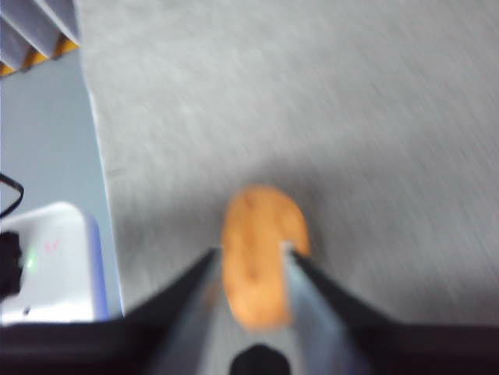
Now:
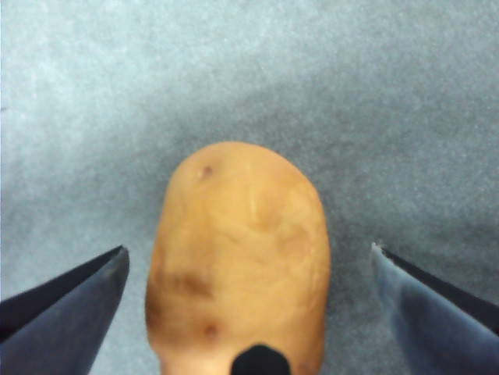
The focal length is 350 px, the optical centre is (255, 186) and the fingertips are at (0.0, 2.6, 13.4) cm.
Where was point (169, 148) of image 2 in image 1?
[221, 191]
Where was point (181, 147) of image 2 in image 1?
[228, 190]
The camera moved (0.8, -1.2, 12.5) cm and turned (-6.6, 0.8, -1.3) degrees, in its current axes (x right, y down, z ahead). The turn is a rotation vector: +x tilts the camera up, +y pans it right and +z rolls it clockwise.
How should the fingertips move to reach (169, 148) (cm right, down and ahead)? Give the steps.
Same point in image 1: (221, 191)
Lens distortion: small
With the camera's turn undone = (221, 191) rotated by (6.6, -0.8, 1.3) degrees = (216, 150)
Parallax in x = 216 - 169 = 47 px
Pixels from centre = 216 - 255 = -39 px
Depth = (focal length × move right - pixels from centre × move ahead) / parallax = (350 × 0.8 - (-39) × 12.5) / 47 = (280 - (-487.5)) / 47 = 767.5 / 47 = 16.3 cm
Right of the camera = (x - centre x) × depth / focal length = (169 - 255) × 16.3 / 350 = -4.0 cm
Down from the camera = (y - centre y) × depth / focal length = (148 - 186) × 16.3 / 350 = -1.8 cm
Offset = (right, down, depth) - fingertips = (-4.0, -1.8, 16.3) - (0.0, 2.6, 13.4) = (-4.0, -4.4, 2.9) cm
Between the fingers? no
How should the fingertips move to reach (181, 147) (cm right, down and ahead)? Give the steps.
Same point in image 1: (228, 190)
Lens distortion: small
With the camera's turn undone = (228, 190) rotated by (6.6, -0.8, 1.3) degrees = (223, 149)
Parallax in x = 223 - 181 = 42 px
Pixels from centre = 223 - 255 = -32 px
Depth = (focal length × move right - pixels from centre × move ahead) / parallax = (350 × 0.8 - (-32) × 12.5) / 42 = (280 - (-400)) / 42 = 680 / 42 = 16.2 cm
Right of the camera = (x - centre x) × depth / focal length = (181 - 255) × 16.2 / 350 = -3.4 cm
Down from the camera = (y - centre y) × depth / focal length = (147 - 186) × 16.2 / 350 = -1.8 cm
Offset = (right, down, depth) - fingertips = (-3.4, -1.8, 16.2) - (0.0, 2.6, 13.4) = (-3.4, -4.4, 2.8) cm
Between the fingers? no
